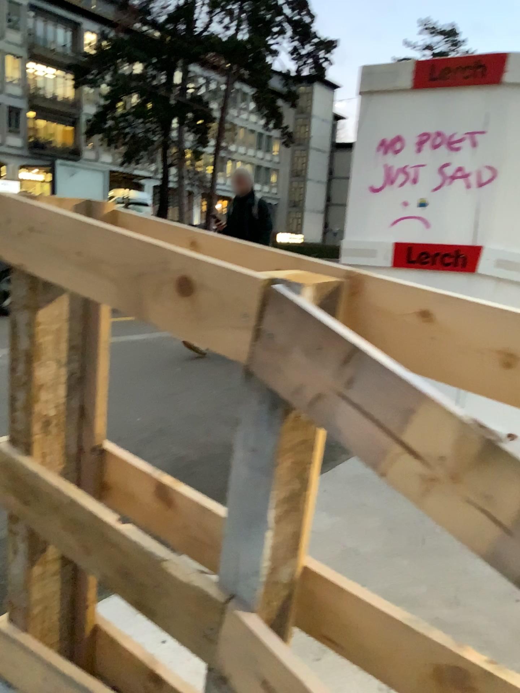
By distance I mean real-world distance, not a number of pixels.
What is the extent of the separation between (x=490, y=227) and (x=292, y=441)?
2.65 m

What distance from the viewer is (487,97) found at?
3045mm

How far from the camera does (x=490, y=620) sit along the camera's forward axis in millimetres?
1792

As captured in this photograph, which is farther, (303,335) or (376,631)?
(376,631)

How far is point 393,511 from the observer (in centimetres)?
232

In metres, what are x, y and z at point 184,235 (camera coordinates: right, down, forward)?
(-0.13, -0.18, 1.03)

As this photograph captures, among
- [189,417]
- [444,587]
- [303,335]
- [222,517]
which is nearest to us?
[303,335]

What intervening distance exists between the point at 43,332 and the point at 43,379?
0.10m

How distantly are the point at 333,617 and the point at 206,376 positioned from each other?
316 cm

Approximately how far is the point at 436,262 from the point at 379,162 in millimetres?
708

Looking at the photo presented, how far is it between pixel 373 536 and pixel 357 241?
197cm

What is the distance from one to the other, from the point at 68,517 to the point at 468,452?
2.54 feet

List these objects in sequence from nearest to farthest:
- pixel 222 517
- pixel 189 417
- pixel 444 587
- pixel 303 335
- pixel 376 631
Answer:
pixel 303 335, pixel 376 631, pixel 222 517, pixel 444 587, pixel 189 417

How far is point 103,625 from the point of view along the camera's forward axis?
1.53 metres

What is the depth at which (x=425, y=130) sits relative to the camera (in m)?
3.26

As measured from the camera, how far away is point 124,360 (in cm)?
444

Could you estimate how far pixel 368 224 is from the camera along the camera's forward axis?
3527 millimetres

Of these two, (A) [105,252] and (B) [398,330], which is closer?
(B) [398,330]

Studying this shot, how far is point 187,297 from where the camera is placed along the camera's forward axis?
0.86m

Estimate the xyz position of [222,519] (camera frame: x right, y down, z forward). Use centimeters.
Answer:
(-7, 33, 106)

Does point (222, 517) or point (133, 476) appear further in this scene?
point (133, 476)

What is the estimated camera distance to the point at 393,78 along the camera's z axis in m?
3.32

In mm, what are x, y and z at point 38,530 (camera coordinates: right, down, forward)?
(-433, 376, 1126)
